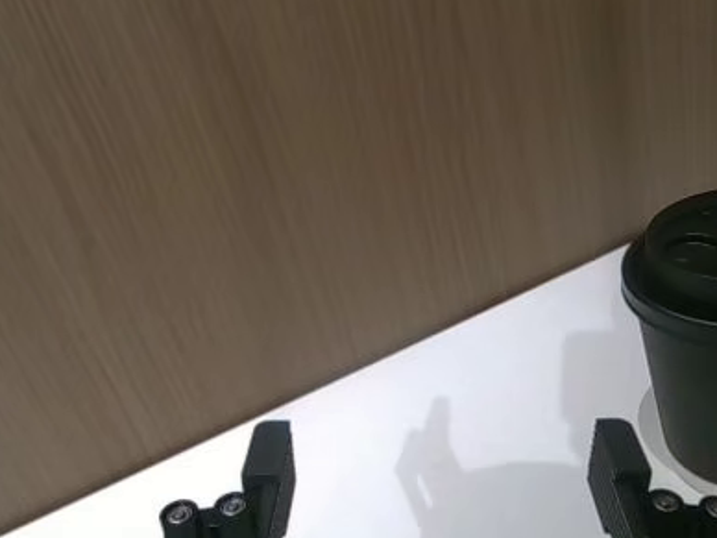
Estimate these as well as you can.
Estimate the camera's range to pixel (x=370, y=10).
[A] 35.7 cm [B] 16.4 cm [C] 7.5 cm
[A]
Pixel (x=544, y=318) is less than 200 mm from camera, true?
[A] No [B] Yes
[A]
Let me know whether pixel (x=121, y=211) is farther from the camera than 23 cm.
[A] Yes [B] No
[A]
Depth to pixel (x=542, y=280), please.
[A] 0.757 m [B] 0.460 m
[B]
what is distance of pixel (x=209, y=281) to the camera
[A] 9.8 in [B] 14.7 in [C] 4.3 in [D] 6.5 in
[B]
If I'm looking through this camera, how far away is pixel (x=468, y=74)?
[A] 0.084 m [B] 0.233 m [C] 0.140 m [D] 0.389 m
[D]
